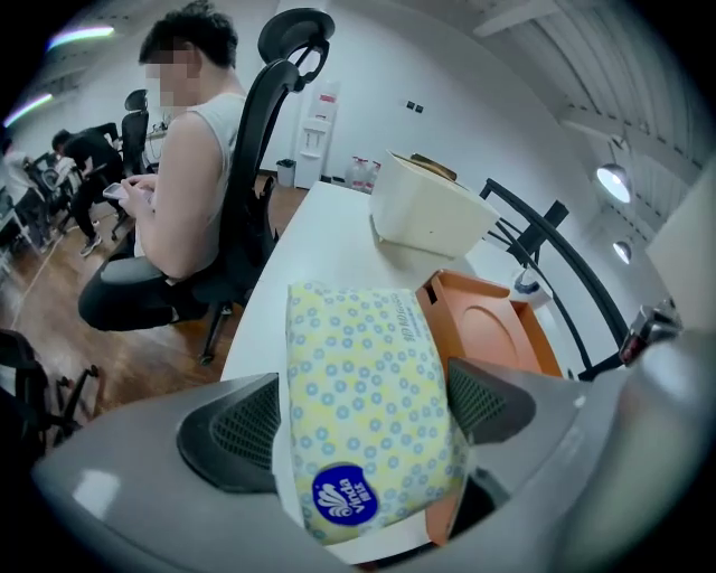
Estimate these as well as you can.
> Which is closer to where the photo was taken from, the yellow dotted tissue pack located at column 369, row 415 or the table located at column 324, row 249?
The yellow dotted tissue pack, it seems.
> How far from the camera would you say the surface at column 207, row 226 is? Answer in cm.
Roughly 27.6 cm.
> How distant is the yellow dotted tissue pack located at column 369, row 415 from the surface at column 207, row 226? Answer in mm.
That's roughly 430 mm.
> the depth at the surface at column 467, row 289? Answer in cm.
15.8 cm.
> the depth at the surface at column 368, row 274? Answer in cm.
23.2 cm, roughly.
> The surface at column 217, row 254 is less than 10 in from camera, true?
No
